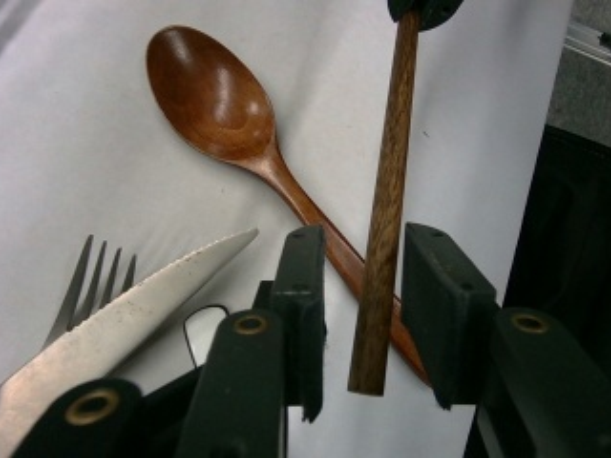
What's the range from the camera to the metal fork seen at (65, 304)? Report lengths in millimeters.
159
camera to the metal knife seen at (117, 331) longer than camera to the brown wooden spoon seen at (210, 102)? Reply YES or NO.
NO
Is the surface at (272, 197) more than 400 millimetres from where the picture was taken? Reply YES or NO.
NO
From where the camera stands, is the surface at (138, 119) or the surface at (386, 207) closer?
surface at (386, 207)
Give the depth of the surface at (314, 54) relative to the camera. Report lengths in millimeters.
201
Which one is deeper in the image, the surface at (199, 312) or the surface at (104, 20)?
surface at (104, 20)
